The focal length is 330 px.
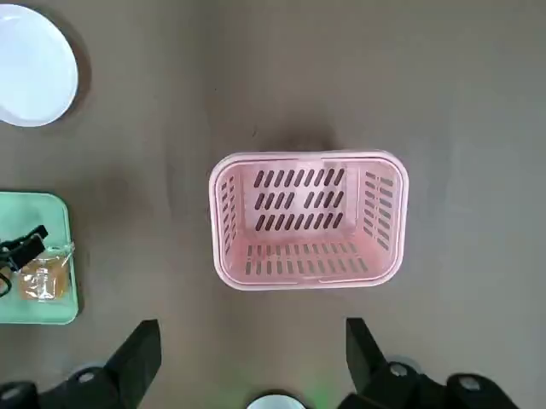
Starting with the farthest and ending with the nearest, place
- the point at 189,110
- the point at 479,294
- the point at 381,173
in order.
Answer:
the point at 479,294
the point at 189,110
the point at 381,173

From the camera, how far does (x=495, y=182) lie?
60.8 centimetres

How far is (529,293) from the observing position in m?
0.664

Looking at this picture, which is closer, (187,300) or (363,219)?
(363,219)

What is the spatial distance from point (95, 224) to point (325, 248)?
1.413ft

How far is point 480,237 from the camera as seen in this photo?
2.080ft

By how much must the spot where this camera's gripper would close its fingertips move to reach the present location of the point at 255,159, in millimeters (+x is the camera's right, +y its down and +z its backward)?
(-16, -117, -288)

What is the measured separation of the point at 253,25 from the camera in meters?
0.539

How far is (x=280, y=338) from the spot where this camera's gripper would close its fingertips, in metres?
0.569

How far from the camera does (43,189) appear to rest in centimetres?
59.9

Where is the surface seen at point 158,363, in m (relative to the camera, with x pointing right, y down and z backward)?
(-0.048, 0.065, -0.136)

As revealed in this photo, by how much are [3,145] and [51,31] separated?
0.217m

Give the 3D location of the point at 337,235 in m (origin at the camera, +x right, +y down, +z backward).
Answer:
(0.120, 0.056, -0.626)

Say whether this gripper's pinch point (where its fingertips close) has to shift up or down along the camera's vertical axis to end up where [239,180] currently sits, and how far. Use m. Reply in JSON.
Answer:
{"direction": "up", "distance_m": 0.101}

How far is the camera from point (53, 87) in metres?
0.550

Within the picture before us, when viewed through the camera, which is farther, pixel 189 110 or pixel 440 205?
pixel 440 205

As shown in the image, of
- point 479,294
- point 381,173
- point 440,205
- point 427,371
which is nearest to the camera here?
point 381,173

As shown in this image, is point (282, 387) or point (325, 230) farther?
point (282, 387)

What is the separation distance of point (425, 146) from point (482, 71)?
154 millimetres

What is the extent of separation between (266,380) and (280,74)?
61.5cm

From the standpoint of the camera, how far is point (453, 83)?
565 millimetres

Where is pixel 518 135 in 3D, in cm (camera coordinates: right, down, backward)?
(43.8, -12.6, -58.8)

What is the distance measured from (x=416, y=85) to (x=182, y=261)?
531 mm

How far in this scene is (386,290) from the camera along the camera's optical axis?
25.92 inches

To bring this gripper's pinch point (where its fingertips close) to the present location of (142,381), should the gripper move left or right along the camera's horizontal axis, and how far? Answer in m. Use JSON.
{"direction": "left", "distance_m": 0.040}

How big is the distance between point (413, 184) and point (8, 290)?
0.774m

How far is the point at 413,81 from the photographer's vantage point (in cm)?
56.3
